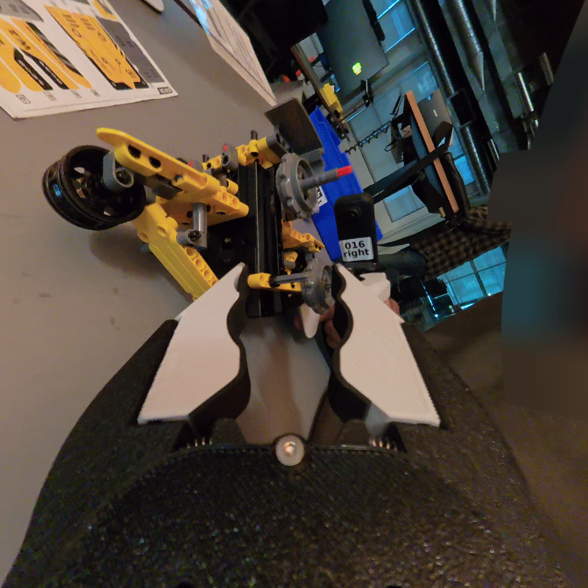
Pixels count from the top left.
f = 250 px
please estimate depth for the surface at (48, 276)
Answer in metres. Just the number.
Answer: 0.119
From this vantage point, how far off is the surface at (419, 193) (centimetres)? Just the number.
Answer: 220.9
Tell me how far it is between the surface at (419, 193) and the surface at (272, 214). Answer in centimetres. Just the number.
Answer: 249.6
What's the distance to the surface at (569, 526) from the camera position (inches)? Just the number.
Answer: 6.3
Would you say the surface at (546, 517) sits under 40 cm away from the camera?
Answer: Yes
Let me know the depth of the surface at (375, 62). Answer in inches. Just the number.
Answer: 187.4
